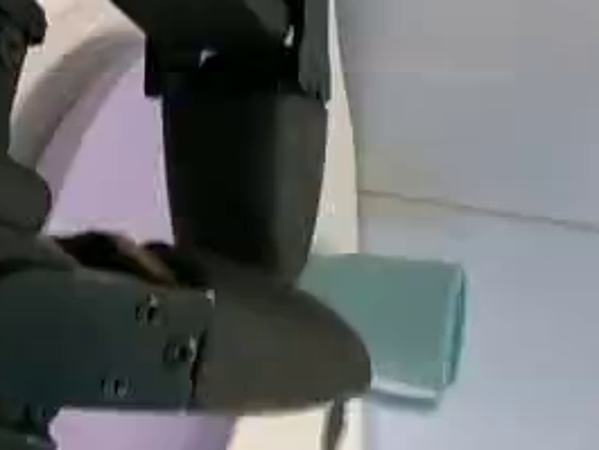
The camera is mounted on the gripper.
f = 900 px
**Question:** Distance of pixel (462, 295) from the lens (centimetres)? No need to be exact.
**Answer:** Estimated at 58 centimetres.

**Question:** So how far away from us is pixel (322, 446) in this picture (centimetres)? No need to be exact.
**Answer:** 69 centimetres or so.

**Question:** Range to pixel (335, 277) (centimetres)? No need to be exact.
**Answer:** Around 57 centimetres.

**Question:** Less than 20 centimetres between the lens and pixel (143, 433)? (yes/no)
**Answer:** no

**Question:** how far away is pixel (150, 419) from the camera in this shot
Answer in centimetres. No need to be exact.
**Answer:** 38 centimetres.

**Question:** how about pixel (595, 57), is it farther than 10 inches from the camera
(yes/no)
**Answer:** yes

